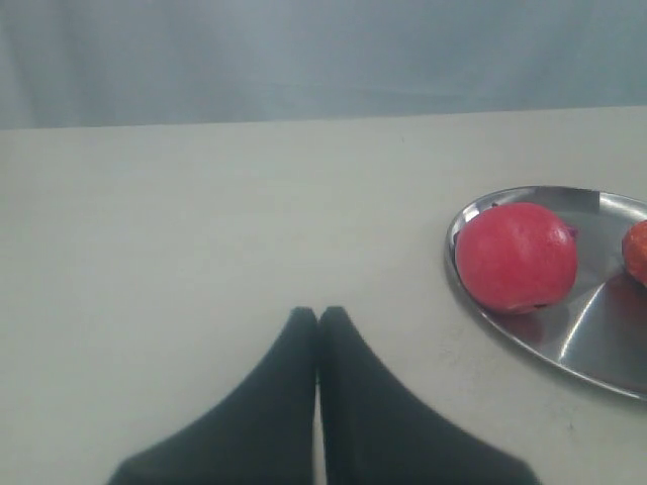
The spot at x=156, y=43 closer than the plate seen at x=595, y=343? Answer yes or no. No
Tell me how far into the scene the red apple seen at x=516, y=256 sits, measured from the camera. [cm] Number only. 31.9
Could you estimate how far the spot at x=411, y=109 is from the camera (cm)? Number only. 89.1
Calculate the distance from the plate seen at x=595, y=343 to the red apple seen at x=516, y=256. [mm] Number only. 85
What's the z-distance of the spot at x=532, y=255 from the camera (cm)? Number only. 31.5
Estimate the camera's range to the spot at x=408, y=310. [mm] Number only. 362
